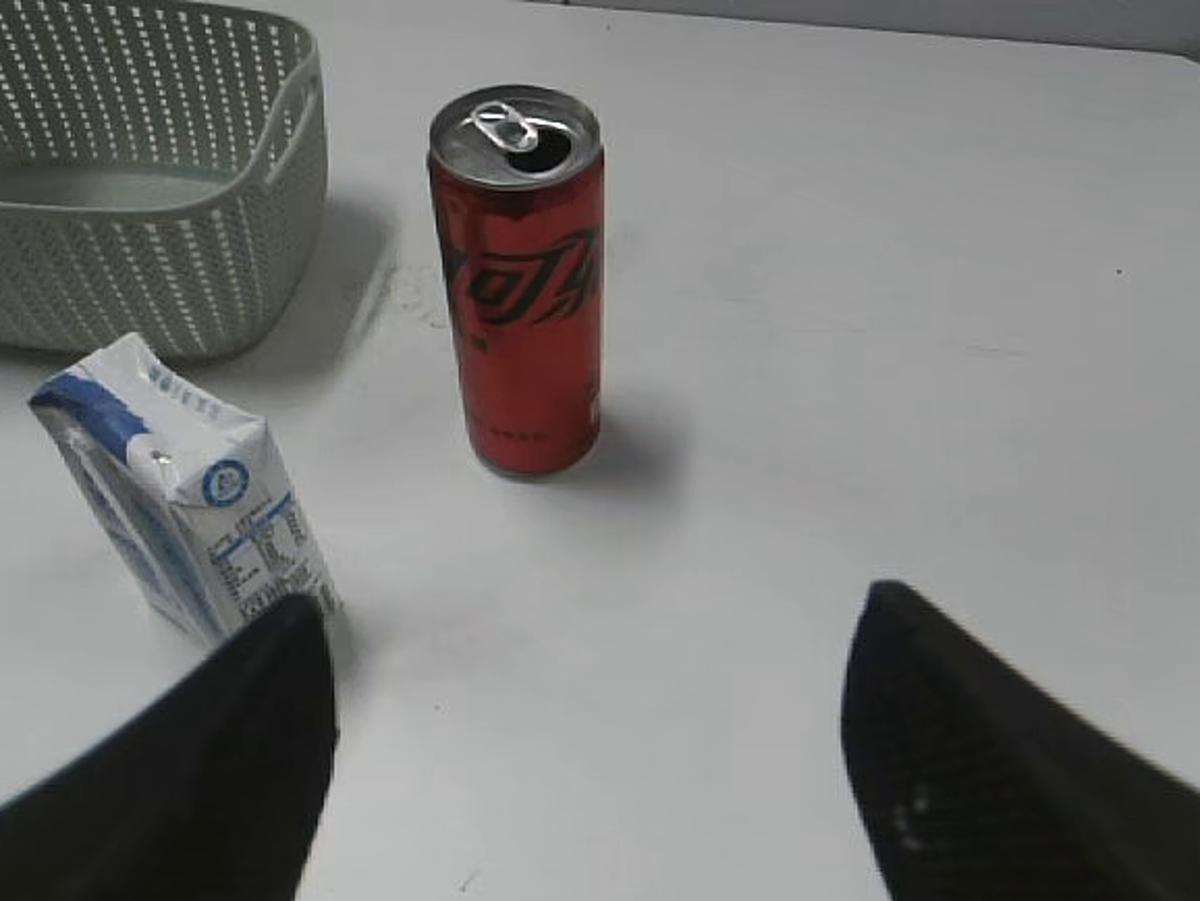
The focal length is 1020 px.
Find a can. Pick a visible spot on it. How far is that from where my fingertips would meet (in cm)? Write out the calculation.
Where the fingertips would meet: at (594, 674), depth ≈ 12.1 cm
Can: at (513, 150), depth ≈ 30.3 cm
Ahead = object depth - fingertip depth = 30.3 - 12.1 = 18.2 cm
Right of the fingertips ≈ -2.6 cm
Down from the fingertips ≈ -11.8 cm
Distance = √(ahead² + right² + down²) = √(18.2² + (-2.6)² + (-11.8)²) = 21.8 cm
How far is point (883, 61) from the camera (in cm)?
60.4
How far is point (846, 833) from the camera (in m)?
0.314
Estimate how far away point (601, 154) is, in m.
0.307
